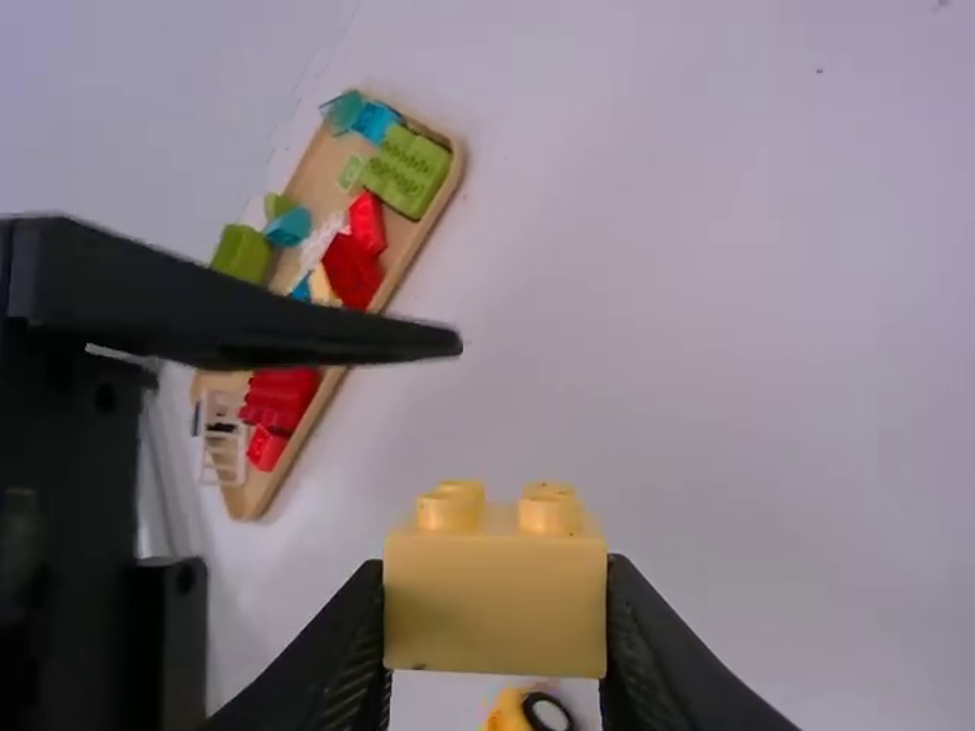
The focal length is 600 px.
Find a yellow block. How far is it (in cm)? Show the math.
Pixel: (495, 585)
Edges: (384, 576), (605, 580)
Apparent size = √((605 − 384)² + (580 − 576)²) = 221 px
Physical size ≈ 3.2 cm
Depth = focal length × physical size ÷ apparent size = 600 × 3.2 ÷ 221 = 8.7 cm
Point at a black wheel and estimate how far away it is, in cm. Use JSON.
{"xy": [543, 707], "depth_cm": 27.2}
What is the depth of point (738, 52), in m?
0.315
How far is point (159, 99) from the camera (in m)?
0.659
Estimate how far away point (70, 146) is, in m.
0.642
